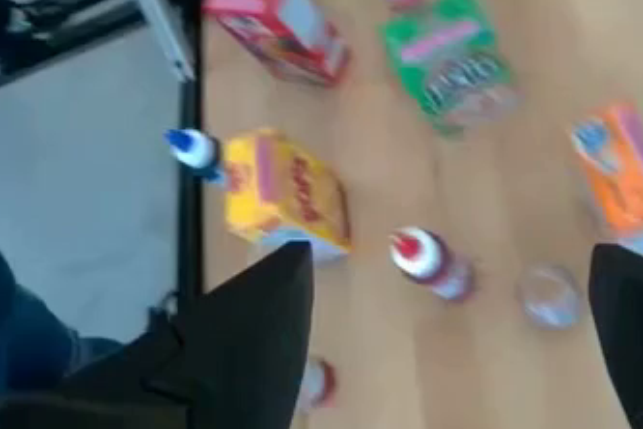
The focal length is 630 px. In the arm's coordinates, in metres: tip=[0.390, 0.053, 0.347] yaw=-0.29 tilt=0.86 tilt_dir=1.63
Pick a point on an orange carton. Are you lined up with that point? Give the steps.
Orange carton: pixel (636, 198)
Going straight down, the gripper lands at: (618, 407)
Error right in the image ≈ 0.032 m
Error up in the image ≈ 0.096 m
Image right, in the arm's axes = (cos(yaw), sin(yaw)) = (cos(-0.29), sin(-0.29)) = (0.958, -0.286)
Image up, in the arm's axes = (-sin(yaw), cos(yaw)) = (0.286, 0.958)
Move = error right · image right + error up · image up = 0.032 · (0.958, -0.286) + 0.096 · (0.286, 0.958) = (0.058, 0.083) m
Target = tip + move = (0.390, 0.053) + (0.058, 0.083) = (0.448, 0.136) m
Distance to move = √(0.058² + 0.083²) = 0.101 m
Lined up (within 0.02 m)? 0.101 ≥ 0.02, so no
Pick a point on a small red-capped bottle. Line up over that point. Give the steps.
Small red-capped bottle: pixel (429, 263)
Going straight down, the gripper lands at: (618, 407)
Error right in the image ≈ -0.097 m
Error up in the image ≈ 0.083 m
Image right, in the arm's axes = (cos(yaw), sin(yaw)) = (cos(-0.29), sin(-0.29)) = (0.958, -0.286)
Image up, in the arm's axes = (-sin(yaw), cos(yaw)) = (0.286, 0.958)
Move = error right · image right + error up · image up = -0.097 · (0.958, -0.286) + 0.083 · (0.286, 0.958) = (-0.069, 0.107) m
Target = tip + move = (0.390, 0.053) + (-0.069, 0.107) = (0.321, 0.160) m
Distance to move = √((-0.069)² + 0.107²) = 0.127 m
Lined up already (within 0.02 m)? 0.127 ≥ 0.02, so no
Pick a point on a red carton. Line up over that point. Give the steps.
Red carton: pixel (257, 2)
Going straight down, the gripper lands at: (618, 407)
Error right in the image ≈ -0.221 m
Error up in the image ≈ 0.298 m
Image right, in the arm's axes = (cos(yaw), sin(yaw)) = (cos(-0.29), sin(-0.29)) = (0.958, -0.286)
Image up, in the arm's axes = (-sin(yaw), cos(yaw)) = (0.286, 0.958)
Move = error right · image right + error up · image up = -0.221 · (0.958, -0.286) + 0.298 · (0.286, 0.958) = (-0.126, 0.349) m
Target = tip + move = (0.390, 0.053) + (-0.126, 0.349) = (0.264, 0.402) m
Distance to move = √((-0.126)² + 0.349²) = 0.371 m
Lined up already (within 0.02 m)? 0.371 ≥ 0.02, so no
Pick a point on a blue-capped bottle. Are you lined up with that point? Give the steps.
Blue-capped bottle: pixel (194, 147)
Going straight down, the gripper lands at: (618, 407)
Error right in the image ≈ -0.289 m
Error up in the image ≈ 0.196 m
Image right, in the arm's axes = (cos(yaw), sin(yaw)) = (cos(-0.29), sin(-0.29)) = (0.958, -0.286)
Image up, in the arm's axes = (-sin(yaw), cos(yaw)) = (0.286, 0.958)
Move = error right · image right + error up · image up = -0.289 · (0.958, -0.286) + 0.196 · (0.286, 0.958) = (-0.221, 0.270) m
Target = tip + move = (0.390, 0.053) + (-0.221, 0.270) = (0.169, 0.323) m
Distance to move = √((-0.221)² + 0.270²) = 0.349 m
Lined up (within 0.02 m)? 0.349 ≥ 0.02, so no
